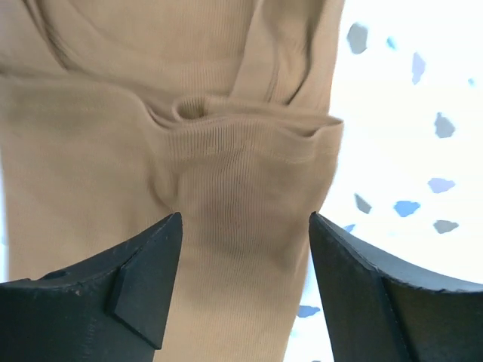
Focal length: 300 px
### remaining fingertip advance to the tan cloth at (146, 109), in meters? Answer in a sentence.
The forward distance from the fingertips along the tool axis to the tan cloth at (146, 109) is 0.061 meters.

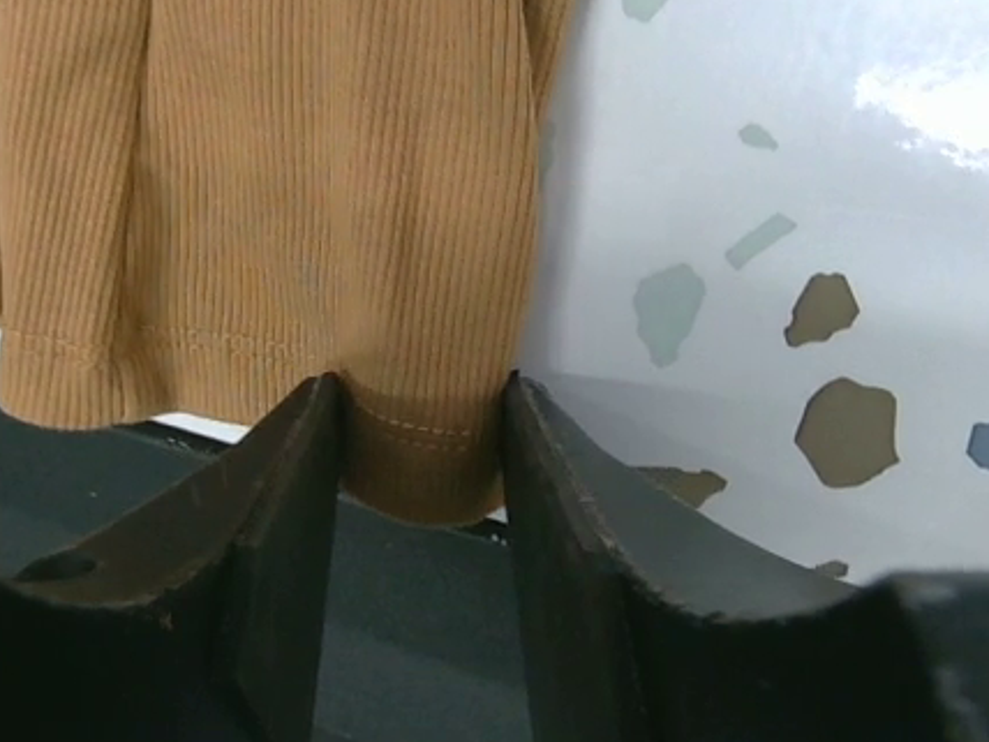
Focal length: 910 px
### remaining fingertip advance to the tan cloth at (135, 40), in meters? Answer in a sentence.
The forward distance from the fingertips along the tool axis to the tan cloth at (135, 40) is 0.036 meters.

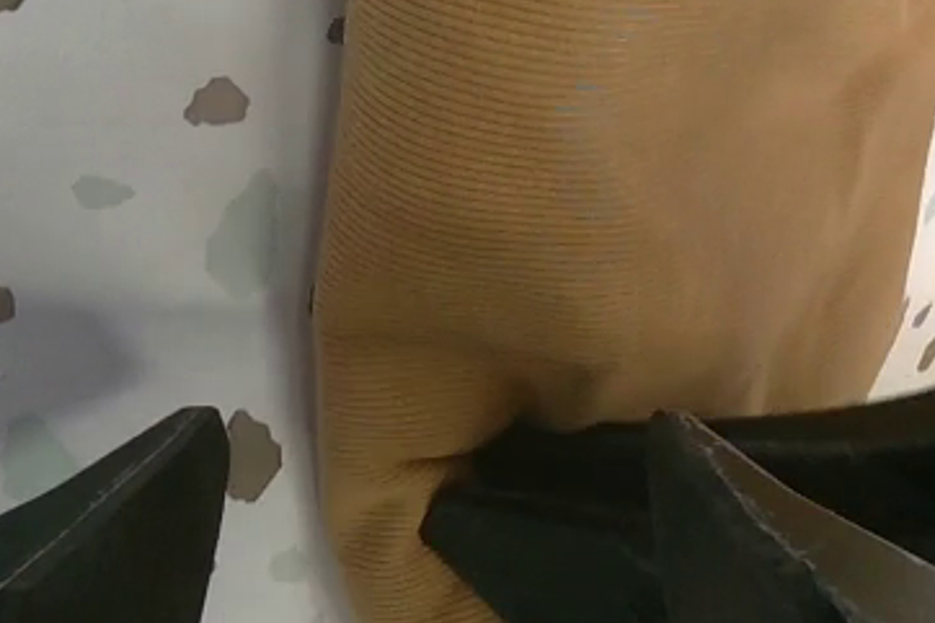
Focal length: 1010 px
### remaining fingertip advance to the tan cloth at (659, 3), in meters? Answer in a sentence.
The forward distance from the fingertips along the tool axis to the tan cloth at (659, 3) is 0.049 meters.

